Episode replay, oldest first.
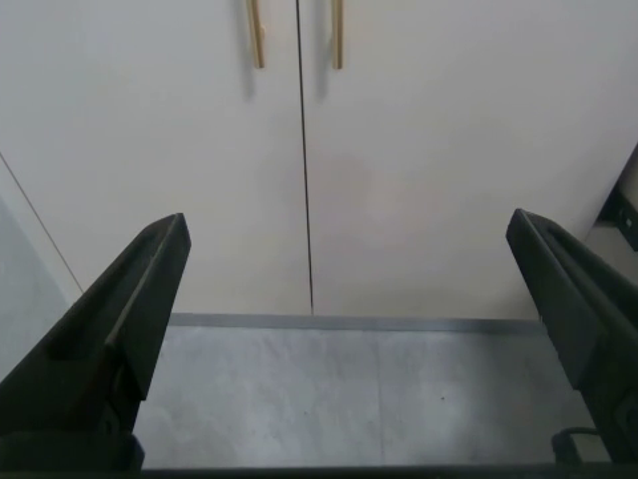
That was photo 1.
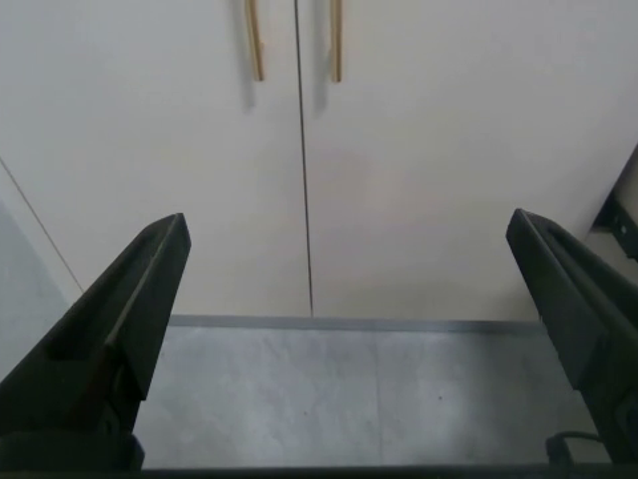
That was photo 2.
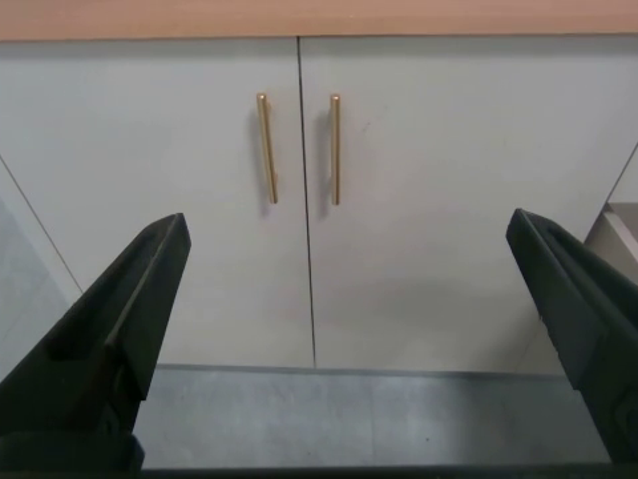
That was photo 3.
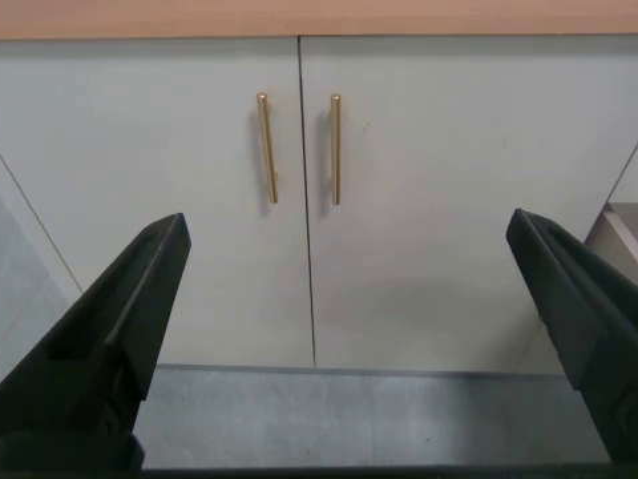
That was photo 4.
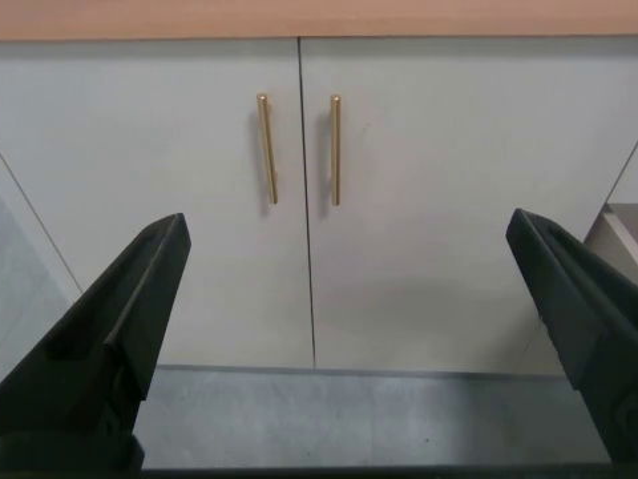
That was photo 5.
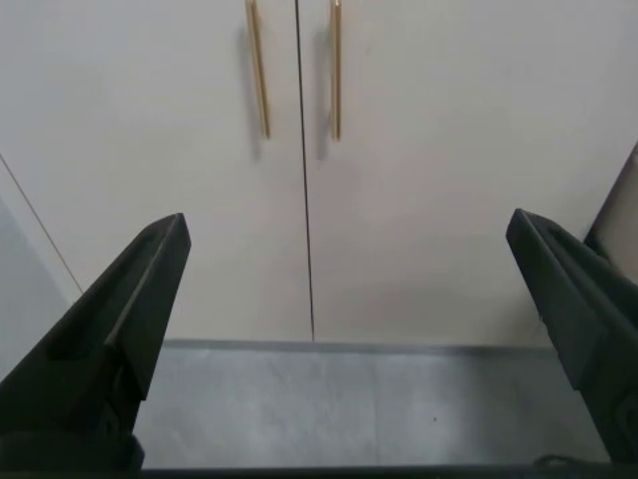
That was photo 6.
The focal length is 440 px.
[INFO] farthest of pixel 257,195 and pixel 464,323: pixel 464,323
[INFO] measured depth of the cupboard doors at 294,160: 21 in
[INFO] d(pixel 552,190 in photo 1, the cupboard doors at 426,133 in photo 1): 8 in
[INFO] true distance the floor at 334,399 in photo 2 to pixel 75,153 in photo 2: 22 in
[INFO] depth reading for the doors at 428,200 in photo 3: 23 in
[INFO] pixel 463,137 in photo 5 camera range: 20 in
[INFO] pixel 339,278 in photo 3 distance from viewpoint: 27 in
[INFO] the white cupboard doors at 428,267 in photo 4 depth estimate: 26 in
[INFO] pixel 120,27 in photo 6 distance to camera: 17 in
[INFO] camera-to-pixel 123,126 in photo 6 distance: 20 in
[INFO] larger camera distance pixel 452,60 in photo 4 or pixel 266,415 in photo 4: pixel 266,415 in photo 4
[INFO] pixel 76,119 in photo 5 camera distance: 20 in
